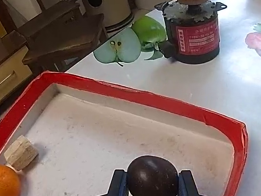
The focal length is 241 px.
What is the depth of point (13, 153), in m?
0.182
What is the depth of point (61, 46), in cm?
95.6
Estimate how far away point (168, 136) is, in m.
0.193
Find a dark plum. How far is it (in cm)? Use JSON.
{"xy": [152, 181], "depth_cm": 11.1}
